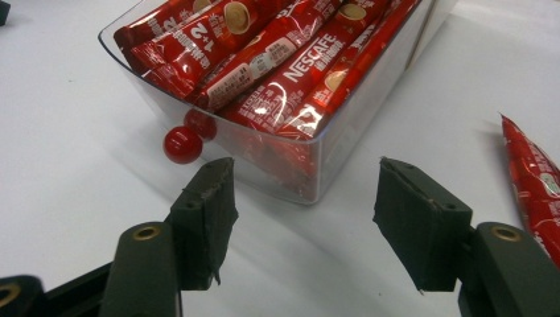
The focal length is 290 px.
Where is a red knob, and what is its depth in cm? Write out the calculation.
Pixel: (182, 144)
Endpoints: (169, 132), (196, 159)
Apparent size = √((196 - 169)² + (159 - 132)²) = 38 px
True size ≈ 1.6 cm
Depth = focal length · true size / apparent size = 290 · 1.6 / 38 = 12.2 cm
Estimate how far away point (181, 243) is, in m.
0.07
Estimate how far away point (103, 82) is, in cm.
20.9
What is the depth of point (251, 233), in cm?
13.8
